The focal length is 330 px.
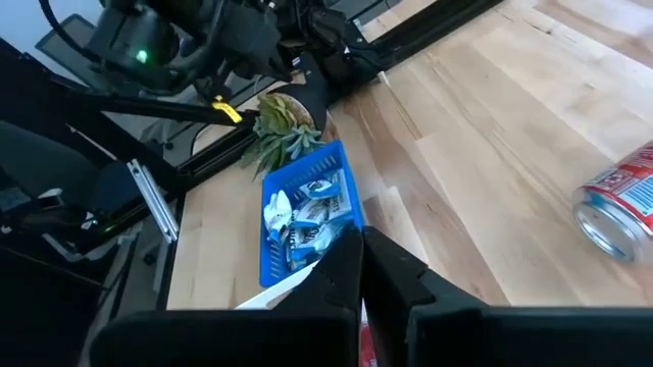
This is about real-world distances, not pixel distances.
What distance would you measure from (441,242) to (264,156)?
0.274m

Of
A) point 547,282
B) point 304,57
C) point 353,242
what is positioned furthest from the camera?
point 304,57

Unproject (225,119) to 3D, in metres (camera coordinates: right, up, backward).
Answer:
(-0.178, 0.106, -0.550)

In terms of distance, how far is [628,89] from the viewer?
31.3 cm

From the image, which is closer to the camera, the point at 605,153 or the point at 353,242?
the point at 353,242

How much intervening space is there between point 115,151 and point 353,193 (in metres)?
0.427

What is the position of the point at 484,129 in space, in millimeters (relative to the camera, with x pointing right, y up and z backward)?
(169, 60, -369)

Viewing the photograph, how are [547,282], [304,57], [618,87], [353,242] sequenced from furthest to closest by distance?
[304,57] > [618,87] > [547,282] > [353,242]

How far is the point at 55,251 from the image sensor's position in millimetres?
1955

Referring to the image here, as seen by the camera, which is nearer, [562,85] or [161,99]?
[562,85]

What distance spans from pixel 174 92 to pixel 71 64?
3.227 m

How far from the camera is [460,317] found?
0.040m

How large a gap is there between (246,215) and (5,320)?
196.9 cm

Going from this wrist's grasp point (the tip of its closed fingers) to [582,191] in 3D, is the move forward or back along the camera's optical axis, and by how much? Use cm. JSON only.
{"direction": "forward", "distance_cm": 12.4}

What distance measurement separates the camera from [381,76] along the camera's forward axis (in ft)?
1.710

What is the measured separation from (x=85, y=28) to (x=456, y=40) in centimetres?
323.0

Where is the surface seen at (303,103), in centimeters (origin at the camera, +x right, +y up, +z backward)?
(-4.2, 11.4, -47.2)

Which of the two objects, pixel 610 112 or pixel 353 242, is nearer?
pixel 353 242

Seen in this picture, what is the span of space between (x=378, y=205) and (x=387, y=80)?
228mm

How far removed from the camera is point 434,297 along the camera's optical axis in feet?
0.201

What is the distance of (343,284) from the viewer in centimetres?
6.6

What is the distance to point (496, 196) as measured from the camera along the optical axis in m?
0.318

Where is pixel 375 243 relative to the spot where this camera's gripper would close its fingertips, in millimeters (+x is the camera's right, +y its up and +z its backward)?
(1, 2, 19)

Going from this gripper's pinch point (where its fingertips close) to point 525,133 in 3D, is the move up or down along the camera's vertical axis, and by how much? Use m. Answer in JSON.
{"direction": "up", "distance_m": 0.071}

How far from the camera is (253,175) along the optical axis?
21.38 inches

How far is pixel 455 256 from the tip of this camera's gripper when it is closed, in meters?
0.225

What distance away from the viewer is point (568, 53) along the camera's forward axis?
1.217ft
